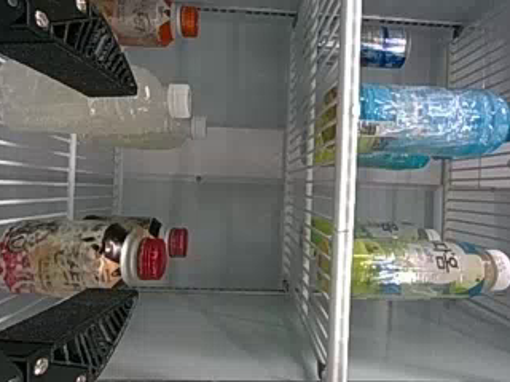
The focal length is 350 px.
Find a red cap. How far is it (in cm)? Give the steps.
Pixel: (153, 247)
Edges: (152, 239), (152, 279)
Size in pixels = 279 - 239 = 40 px
Real size ≈ 3.5 cm
Depth = focal length × real size / size in pixels = 350 × 3.5 / 40 = 30.6 cm
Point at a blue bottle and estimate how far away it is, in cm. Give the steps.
Pixel: (437, 123)
Edges: (449, 157), (452, 90)
Size in pixels = √((452 - 449)² + (157 - 90)²) = 67 px
Real size ≈ 6.3 cm
Depth = focal length × real size / size in pixels = 350 × 6.3 / 67 = 32.9 cm
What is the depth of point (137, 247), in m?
0.304
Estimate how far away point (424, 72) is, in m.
0.600
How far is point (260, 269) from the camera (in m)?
0.602
